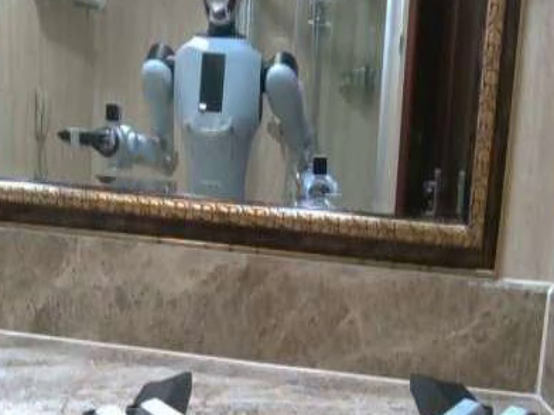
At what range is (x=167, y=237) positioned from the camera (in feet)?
2.258

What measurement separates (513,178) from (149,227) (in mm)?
536

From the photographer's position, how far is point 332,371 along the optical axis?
0.675 metres

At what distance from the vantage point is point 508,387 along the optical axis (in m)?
0.659

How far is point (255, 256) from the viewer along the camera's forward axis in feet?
2.219

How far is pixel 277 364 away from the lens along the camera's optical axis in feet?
2.233

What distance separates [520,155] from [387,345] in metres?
0.281

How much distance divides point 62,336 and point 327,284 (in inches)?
16.22

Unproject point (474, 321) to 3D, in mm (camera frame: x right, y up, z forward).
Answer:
(286, -124, 659)

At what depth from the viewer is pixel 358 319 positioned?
2.197 ft

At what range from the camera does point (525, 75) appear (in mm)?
661

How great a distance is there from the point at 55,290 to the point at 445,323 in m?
0.588

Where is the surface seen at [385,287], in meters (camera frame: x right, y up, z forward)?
(0.158, -0.088, 0.666)

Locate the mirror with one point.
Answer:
(175, 43)

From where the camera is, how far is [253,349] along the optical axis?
68.2 centimetres
